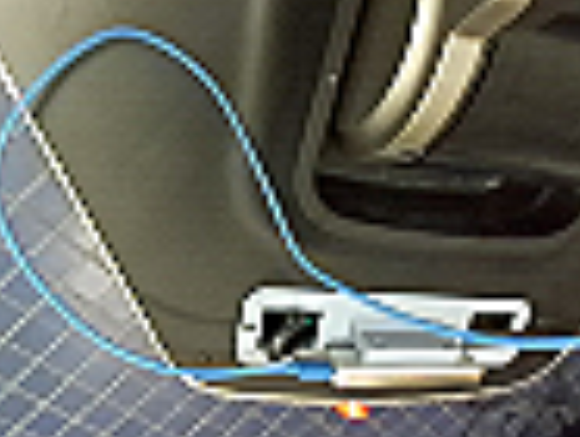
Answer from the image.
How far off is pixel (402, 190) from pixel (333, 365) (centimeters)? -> Approximately 12.6 cm.
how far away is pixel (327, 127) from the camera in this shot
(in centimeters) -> Approximately 30.1 cm.
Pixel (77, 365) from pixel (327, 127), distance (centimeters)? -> Approximately 57.9 cm.
